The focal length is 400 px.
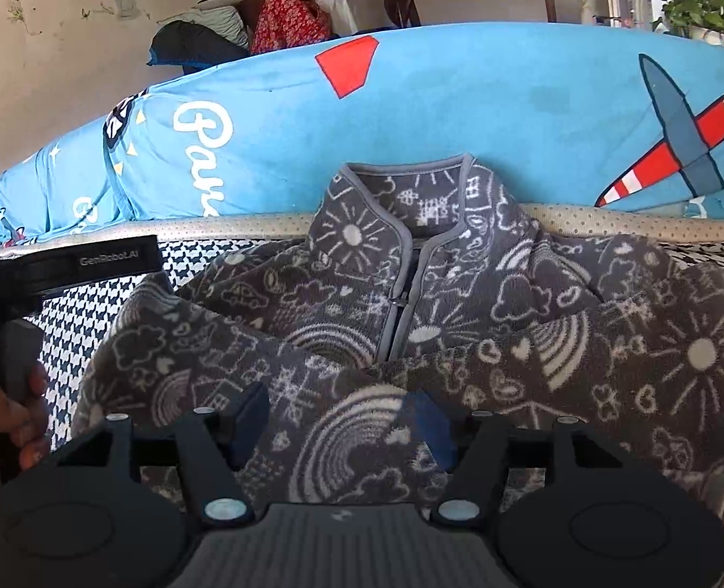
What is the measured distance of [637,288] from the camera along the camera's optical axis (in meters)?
0.186

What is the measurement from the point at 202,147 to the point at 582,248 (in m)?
0.379

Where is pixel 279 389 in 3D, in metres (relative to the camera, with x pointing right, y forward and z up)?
(-0.043, 0.204, -0.050)

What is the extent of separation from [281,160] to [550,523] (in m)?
0.375

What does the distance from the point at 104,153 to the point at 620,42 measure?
59.3cm

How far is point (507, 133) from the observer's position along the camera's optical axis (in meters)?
0.291

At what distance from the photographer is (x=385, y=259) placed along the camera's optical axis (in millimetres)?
279

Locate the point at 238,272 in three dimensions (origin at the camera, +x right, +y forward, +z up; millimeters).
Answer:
(-94, 294, 17)

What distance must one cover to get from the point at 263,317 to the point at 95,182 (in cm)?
41.8

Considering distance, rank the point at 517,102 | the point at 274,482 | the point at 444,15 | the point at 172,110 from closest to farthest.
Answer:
1. the point at 274,482
2. the point at 517,102
3. the point at 172,110
4. the point at 444,15

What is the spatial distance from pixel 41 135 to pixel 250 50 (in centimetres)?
111.1

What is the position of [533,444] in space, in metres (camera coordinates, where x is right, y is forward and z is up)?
(0.040, 0.081, -0.034)

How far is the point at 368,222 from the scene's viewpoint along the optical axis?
0.290 m

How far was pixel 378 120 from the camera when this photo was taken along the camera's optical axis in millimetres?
322

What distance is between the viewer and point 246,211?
15.94 inches

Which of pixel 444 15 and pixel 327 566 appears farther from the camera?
pixel 444 15

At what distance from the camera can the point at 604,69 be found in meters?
0.239

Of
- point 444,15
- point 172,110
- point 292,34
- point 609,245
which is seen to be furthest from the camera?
point 444,15

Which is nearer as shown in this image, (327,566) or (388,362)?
(327,566)

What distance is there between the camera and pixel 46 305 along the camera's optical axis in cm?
38.8

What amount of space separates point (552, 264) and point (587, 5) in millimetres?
2648

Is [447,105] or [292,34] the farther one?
[292,34]

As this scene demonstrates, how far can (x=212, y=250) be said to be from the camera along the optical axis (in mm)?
376
